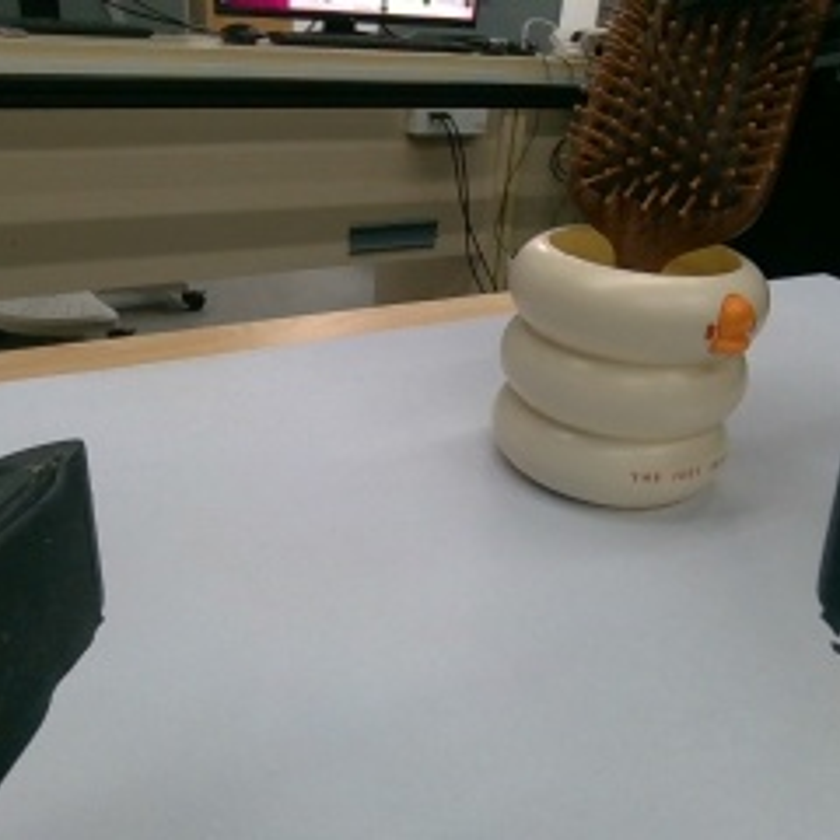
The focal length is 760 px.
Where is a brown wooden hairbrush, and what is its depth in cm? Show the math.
Position in the image: (680, 131)
Edge pixels: (590, 90), (783, 154)
Size in the image = sqrt((783 - 590)^2 + (154 - 90)^2) = 203 px
Actual size ≈ 7.9 cm
Distance from the camera = focal length * actual size / size in the image = 760 * 7.9 / 203 = 29.6 cm
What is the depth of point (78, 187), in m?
1.31
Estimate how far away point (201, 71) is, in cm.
124.1
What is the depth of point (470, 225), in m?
1.69
